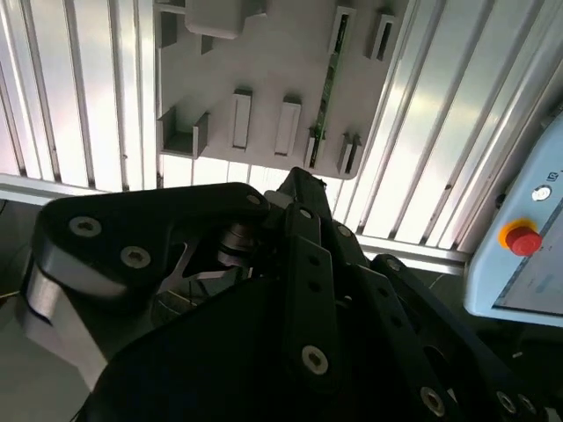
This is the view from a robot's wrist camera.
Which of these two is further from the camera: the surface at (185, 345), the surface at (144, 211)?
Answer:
The surface at (144, 211) is farther.
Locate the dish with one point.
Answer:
The camera can't see the dish from here.
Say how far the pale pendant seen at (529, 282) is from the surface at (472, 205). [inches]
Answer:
The distance is about 4.5 inches.
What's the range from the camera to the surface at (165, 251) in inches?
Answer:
Close to 3.2 inches.
